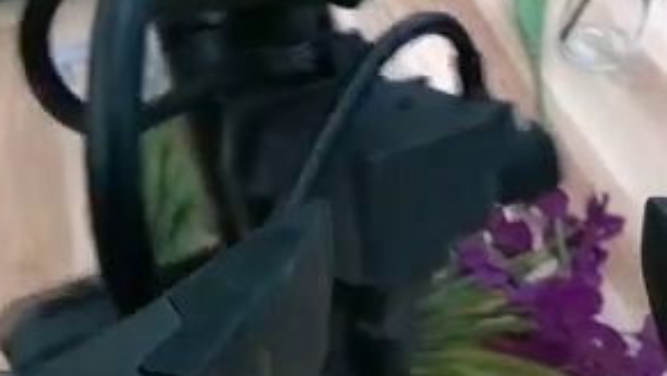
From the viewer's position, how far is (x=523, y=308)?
34.4 centimetres

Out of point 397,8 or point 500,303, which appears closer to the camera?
point 500,303

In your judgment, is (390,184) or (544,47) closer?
(390,184)

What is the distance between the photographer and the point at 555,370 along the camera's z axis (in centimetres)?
34.7

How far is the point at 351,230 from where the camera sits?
0.600 feet

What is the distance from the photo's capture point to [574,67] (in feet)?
1.658

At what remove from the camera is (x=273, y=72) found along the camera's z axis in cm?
21.1

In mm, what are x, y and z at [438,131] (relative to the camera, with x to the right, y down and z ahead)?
(27, -14, 182)

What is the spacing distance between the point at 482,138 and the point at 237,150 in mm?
69

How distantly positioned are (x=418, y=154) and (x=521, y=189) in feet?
0.290

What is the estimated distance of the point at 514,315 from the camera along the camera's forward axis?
0.347 m

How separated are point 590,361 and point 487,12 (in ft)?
0.978

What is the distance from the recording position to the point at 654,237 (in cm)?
9.8

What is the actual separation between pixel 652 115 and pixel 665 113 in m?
0.011

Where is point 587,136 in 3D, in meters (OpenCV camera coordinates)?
(0.164, -0.033, 0.462)

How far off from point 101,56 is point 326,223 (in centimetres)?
6.4

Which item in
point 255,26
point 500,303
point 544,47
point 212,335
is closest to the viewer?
point 212,335

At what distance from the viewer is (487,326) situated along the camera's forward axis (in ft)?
1.160

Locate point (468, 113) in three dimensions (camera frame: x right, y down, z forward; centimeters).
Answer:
(3.6, -1.9, 19.0)

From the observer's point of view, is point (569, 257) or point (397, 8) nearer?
point (569, 257)

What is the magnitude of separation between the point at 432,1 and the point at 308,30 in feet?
1.195

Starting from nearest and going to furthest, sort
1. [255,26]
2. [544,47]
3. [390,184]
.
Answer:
[390,184], [255,26], [544,47]

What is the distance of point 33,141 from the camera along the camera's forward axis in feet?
1.547
